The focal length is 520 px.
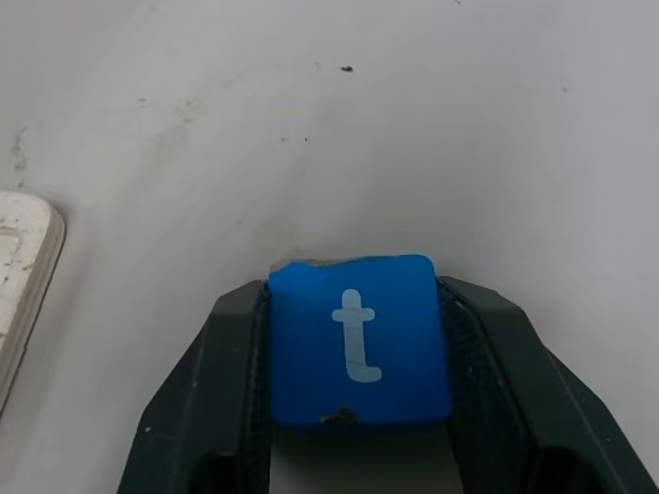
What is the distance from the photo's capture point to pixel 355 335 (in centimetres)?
8.8

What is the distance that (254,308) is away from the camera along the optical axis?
0.265 ft

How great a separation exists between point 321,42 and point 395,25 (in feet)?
0.063

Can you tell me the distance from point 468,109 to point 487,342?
0.065 metres

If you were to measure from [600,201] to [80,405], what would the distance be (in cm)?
10.7

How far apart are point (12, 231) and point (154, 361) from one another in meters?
0.042

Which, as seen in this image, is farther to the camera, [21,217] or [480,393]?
[21,217]

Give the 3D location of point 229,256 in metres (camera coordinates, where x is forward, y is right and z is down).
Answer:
(0.104, -0.020, 0.002)

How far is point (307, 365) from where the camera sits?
0.282 ft

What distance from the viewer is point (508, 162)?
0.112m

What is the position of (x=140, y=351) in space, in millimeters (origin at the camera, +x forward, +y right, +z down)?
(95, -35, 20)

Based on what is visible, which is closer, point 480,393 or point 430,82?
point 480,393

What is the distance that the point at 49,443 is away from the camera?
0.087m

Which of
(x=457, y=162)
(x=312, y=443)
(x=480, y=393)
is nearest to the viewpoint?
(x=480, y=393)

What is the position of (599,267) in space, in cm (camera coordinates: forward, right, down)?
(10.2, 5.1, 0.4)

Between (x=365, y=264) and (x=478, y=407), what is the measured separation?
0.032m

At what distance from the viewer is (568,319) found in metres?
0.098

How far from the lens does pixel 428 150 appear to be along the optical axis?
114 mm

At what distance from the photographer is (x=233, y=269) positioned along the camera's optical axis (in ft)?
0.338

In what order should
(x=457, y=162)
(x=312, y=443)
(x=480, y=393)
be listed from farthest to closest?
(x=457, y=162)
(x=312, y=443)
(x=480, y=393)

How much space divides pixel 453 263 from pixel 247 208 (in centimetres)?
4.3

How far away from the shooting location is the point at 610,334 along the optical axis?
9.6 cm

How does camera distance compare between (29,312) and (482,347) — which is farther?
(29,312)
